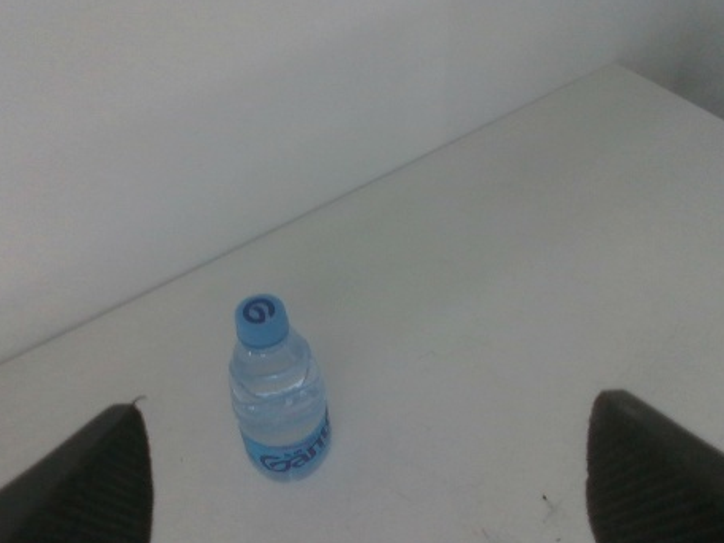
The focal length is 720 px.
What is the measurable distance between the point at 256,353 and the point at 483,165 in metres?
0.421

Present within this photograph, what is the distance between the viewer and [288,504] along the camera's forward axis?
20.51 inches

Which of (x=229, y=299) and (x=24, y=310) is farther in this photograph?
(x=229, y=299)

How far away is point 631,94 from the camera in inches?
33.09

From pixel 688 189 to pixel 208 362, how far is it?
49.5cm

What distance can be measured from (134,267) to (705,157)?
584 millimetres

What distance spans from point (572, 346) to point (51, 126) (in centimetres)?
44.2

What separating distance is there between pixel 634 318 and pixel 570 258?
0.084m

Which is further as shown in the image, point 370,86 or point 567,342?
point 370,86

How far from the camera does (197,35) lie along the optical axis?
545 mm

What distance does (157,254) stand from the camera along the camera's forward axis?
2.149 ft

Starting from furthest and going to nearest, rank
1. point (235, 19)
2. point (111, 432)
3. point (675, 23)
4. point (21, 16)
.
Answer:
point (675, 23) > point (235, 19) > point (21, 16) > point (111, 432)

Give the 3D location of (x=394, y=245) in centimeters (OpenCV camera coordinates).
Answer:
(3.2, -2.5, 69.5)

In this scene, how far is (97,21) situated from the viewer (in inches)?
19.53

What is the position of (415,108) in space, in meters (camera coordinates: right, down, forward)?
(0.054, -0.166, 0.734)

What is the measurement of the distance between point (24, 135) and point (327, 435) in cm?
30.9

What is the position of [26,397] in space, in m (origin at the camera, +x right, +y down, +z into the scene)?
(-0.280, 0.106, 0.599)

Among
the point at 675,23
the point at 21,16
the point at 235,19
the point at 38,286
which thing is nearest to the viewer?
the point at 21,16

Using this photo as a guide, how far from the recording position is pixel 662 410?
0.555 metres

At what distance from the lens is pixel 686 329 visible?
605mm

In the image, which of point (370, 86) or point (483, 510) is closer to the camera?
point (483, 510)

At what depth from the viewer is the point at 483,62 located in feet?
2.466

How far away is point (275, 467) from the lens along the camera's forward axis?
0.507 metres
